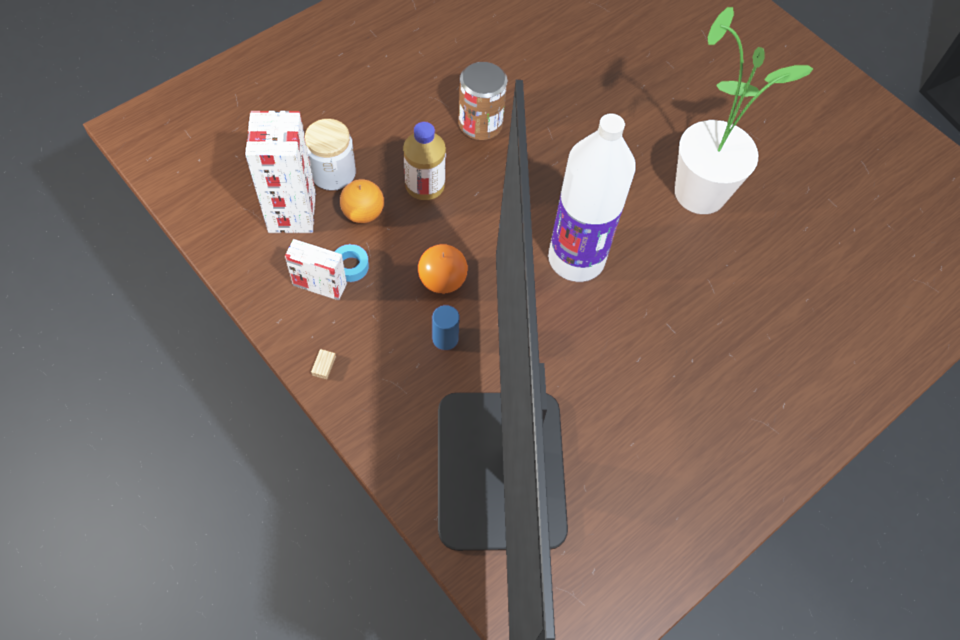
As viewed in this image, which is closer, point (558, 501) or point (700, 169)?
point (558, 501)

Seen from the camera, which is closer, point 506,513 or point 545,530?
point 545,530

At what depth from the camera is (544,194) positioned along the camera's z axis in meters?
1.439

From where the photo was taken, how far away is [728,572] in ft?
3.838

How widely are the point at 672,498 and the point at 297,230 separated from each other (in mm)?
679

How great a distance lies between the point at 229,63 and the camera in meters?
1.538

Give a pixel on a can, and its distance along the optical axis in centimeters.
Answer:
[482, 100], 139.5 centimeters

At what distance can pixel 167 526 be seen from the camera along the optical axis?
1.788m

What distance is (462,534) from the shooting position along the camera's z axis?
1167 mm

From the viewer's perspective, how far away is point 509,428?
3.370 ft

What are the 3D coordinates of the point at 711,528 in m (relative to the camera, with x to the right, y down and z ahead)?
(0.308, 0.277, 1.196)

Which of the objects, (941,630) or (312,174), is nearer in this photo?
(312,174)

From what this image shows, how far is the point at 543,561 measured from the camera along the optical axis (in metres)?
0.723

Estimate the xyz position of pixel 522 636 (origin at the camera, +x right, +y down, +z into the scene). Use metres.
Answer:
(0.041, 0.306, 0.871)

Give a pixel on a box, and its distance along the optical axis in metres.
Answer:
(316,269), 1.270 metres

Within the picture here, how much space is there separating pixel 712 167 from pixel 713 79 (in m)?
0.302

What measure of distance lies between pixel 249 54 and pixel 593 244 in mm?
714

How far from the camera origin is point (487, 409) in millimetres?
1251

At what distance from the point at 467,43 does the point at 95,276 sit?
1.043m
